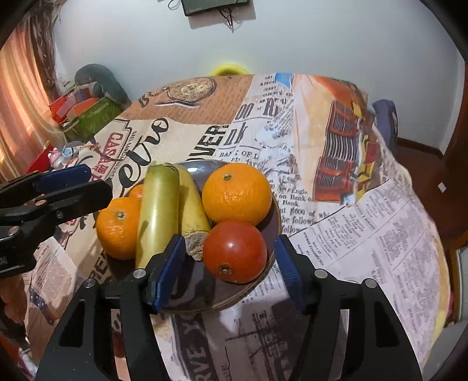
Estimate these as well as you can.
If the photo were cut vertically halfway between the tomato @ 234,248 and the long yellow-green fruit @ 158,225, would the long yellow-green fruit @ 158,225 be on the right or left piece?
a: left
b: right
a
With the origin at the tomato @ 234,248 and x increasing to the left in the image, is the long yellow-green fruit @ 158,225's x coordinate positive or negative?
a: negative
b: positive
b
